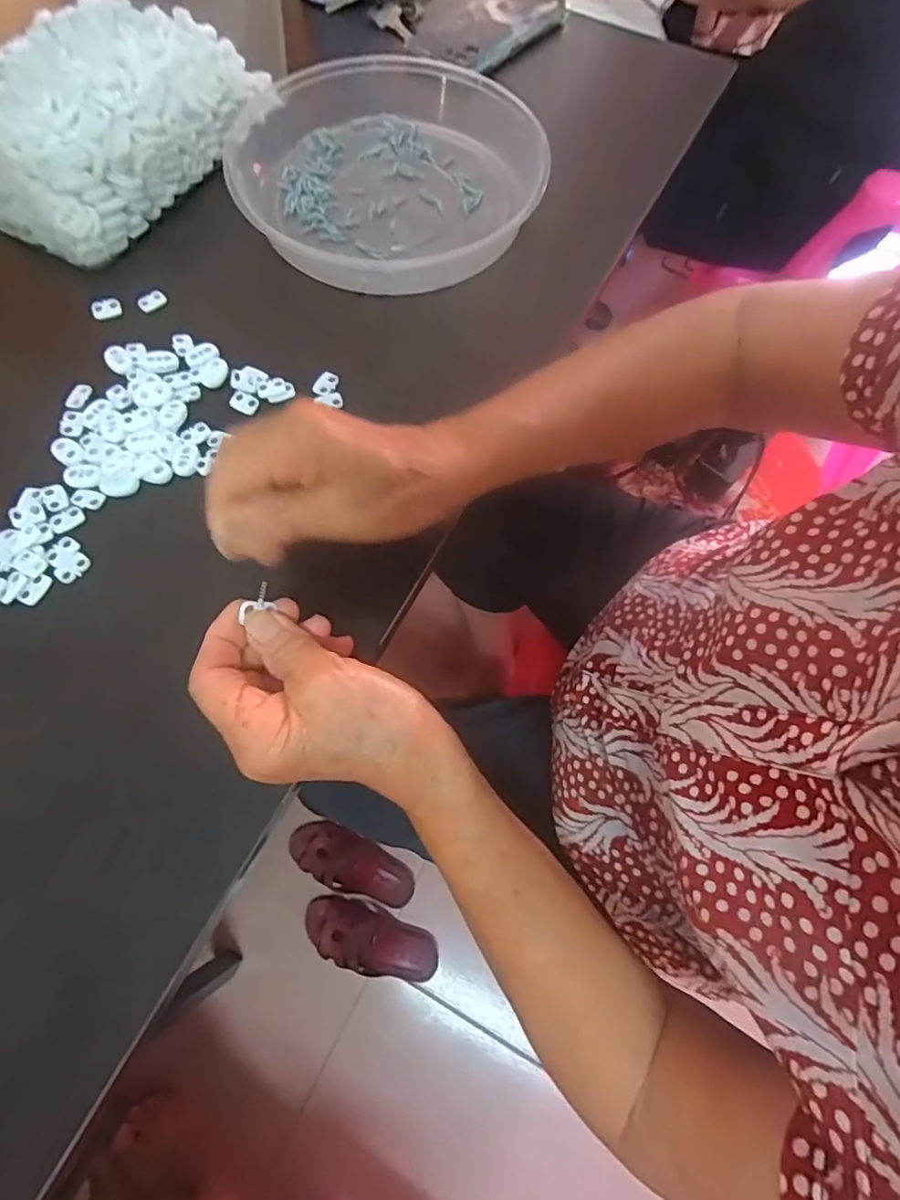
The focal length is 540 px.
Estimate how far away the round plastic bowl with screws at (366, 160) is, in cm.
42.1
